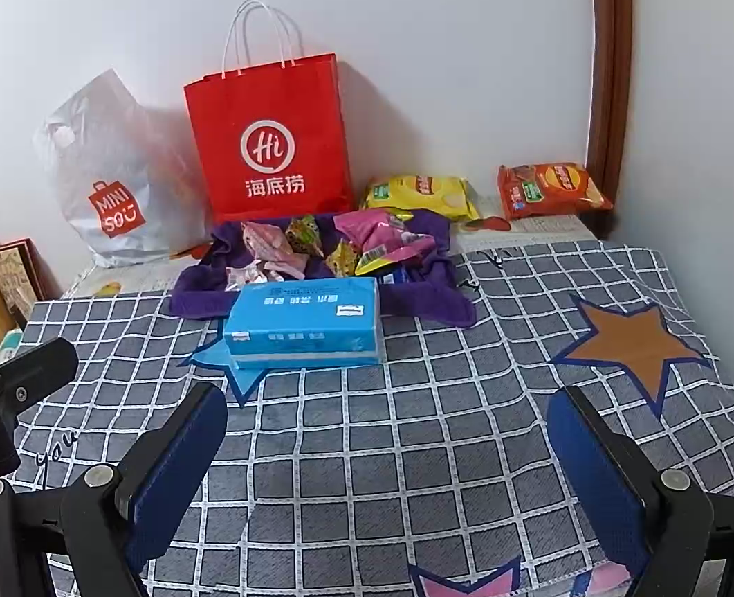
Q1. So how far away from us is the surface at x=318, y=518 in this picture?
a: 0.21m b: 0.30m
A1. b

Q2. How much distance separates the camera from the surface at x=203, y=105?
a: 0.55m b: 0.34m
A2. a

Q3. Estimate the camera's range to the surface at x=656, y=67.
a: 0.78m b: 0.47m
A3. b

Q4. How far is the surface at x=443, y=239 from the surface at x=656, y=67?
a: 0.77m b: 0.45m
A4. b

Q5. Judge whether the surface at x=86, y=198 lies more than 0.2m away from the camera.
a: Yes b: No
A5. a

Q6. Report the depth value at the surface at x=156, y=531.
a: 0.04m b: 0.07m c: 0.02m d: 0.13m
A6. b

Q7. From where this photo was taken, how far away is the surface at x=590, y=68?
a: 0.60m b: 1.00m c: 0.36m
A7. a

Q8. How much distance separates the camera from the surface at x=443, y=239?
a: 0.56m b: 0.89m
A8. a

